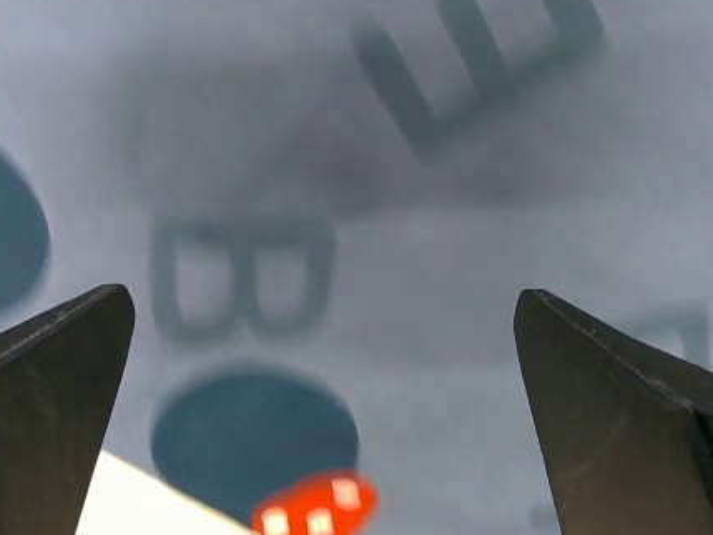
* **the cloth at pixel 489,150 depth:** 0.173 meters.
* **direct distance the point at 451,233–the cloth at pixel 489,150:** 0.026 meters.
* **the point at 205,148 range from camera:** 0.169 meters.
